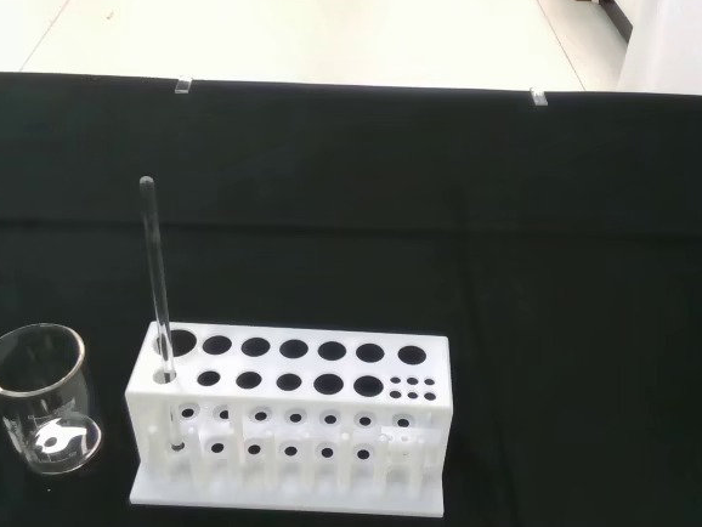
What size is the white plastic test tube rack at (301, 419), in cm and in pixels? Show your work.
True size ≈ 22.6 cm
Edge pixels: (130, 412), (450, 425)
Size in pixels = √((450 − 130)² + (425 − 412)²) = 320 px
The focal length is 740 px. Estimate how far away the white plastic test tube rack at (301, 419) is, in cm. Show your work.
Distance from the camera = focal length × true size ÷ size in pixels = 740 × 22.6 ÷ 320 = 52.3 cm
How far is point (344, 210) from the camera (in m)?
0.838
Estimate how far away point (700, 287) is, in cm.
77.6
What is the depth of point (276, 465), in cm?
54.0
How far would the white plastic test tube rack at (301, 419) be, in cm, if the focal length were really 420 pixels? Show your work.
Distance from the camera = focal length × true size ÷ size in pixels = 420 × 22.6 ÷ 320 = 29.7 cm
